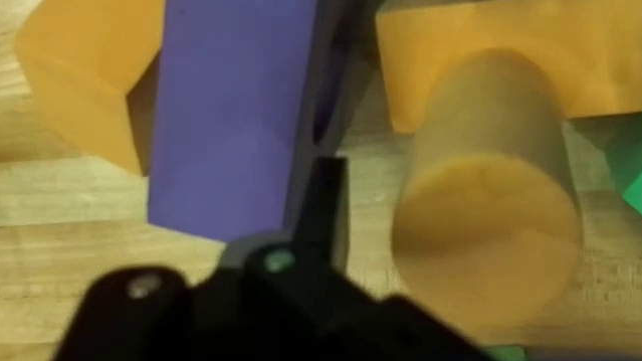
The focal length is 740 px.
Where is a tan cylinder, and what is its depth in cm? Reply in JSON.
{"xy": [484, 213], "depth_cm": 14.3}
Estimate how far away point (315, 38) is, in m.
0.18
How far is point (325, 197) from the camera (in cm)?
13.4
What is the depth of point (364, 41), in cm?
24.9
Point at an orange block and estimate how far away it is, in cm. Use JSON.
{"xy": [87, 42], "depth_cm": 21.4}
